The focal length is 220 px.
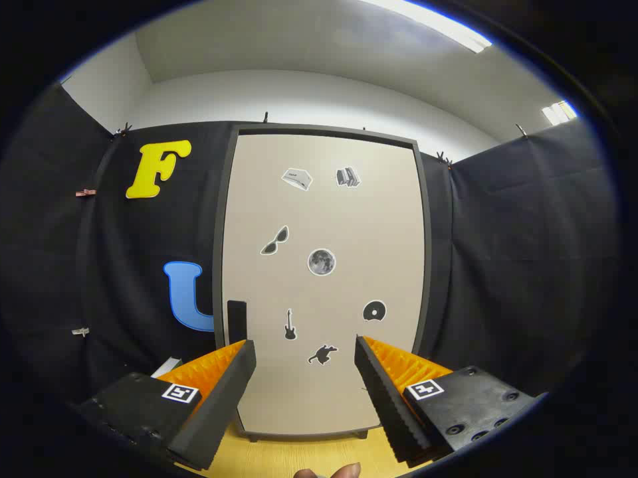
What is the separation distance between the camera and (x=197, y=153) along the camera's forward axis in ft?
2.846

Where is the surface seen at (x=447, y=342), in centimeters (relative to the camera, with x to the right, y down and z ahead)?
(75.6, 66.9, 95.8)

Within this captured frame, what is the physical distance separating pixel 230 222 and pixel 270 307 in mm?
169

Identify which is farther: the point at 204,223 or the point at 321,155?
the point at 204,223

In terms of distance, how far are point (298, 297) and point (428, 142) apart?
216.2 centimetres

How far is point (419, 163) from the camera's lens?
1.337 ft

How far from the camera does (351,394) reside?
31.7 centimetres

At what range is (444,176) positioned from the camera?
121.6 centimetres

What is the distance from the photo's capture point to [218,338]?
0.958 ft

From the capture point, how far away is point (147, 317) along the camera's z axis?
0.653 meters

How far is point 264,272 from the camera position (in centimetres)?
32.7

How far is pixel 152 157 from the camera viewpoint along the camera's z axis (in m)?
0.782

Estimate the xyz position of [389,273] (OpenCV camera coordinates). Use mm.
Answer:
(122, 68, 360)

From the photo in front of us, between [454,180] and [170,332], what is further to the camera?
[454,180]

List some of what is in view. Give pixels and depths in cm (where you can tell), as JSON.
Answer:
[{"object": "light yellow wood-grain table", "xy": [299, 458]}, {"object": "black handle", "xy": [236, 321], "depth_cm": 30.0}, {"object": "pale beige cabinet door", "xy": [325, 279], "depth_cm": 34.2}]

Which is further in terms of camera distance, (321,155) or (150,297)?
(150,297)

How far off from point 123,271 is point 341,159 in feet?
3.263
